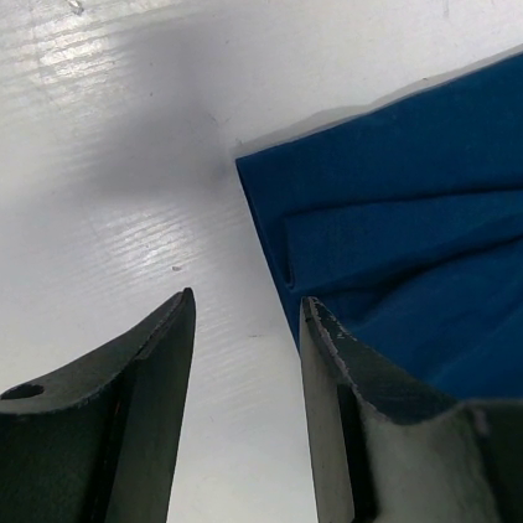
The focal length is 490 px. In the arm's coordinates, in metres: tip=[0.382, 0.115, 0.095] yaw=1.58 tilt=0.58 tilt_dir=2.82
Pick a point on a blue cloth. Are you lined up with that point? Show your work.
Blue cloth: pixel (475, 223)
Where the gripper would land: (217, 227)
Offset right in the image ≈ 0.131 m
Offset up in the image ≈ -0.002 m
Image right, in the arm's axes = (cos(yaw), sin(yaw)) = (cos(1.58), sin(1.58)) = (-0.009, 1.000)
Image up, in the arm's axes = (-sin(yaw), cos(yaw)) = (-1.000, -0.009)
Move = offset right · image right + offset up · image up = 0.131 · (-0.009, 1.000) + (-0.002) · (-1.000, -0.009) = (0.001, 0.131) m
Target = tip + move = (0.382, 0.115) + (0.001, 0.131) = (0.383, 0.246) m
Length of the move = √(0.001² + 0.131²) = 0.131 m
Lined up (within 0.02 m)? 0.131 ≥ 0.02, so no
